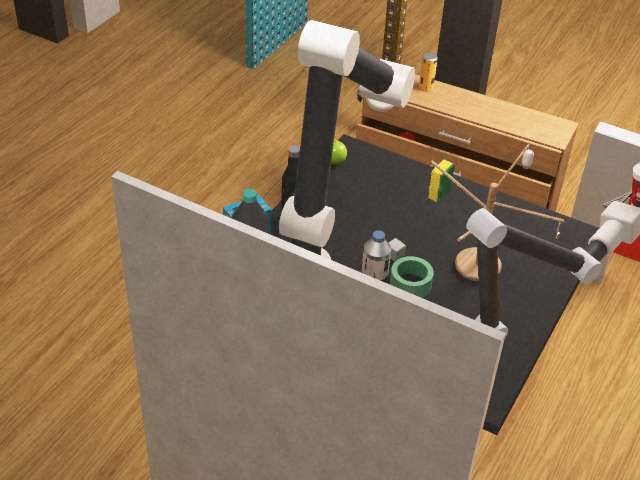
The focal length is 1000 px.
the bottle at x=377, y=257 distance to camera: 8 feet
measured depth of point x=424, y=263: 8 feet
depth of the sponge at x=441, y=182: 8 feet
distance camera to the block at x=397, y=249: 8 feet
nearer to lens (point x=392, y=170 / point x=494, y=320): point x=494, y=320
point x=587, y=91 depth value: 15 feet
